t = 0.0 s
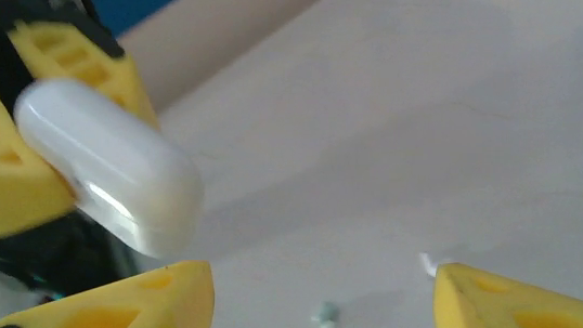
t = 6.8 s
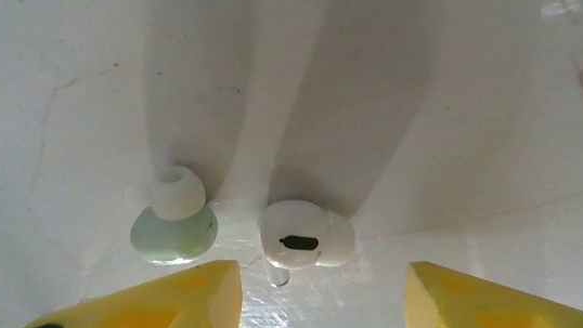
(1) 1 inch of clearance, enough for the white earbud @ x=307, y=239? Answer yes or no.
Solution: Yes.
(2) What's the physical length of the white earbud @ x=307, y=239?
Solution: 0.9 inches.
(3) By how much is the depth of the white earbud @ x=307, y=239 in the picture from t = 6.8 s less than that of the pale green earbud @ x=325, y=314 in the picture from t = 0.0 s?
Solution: 11.3 inches.
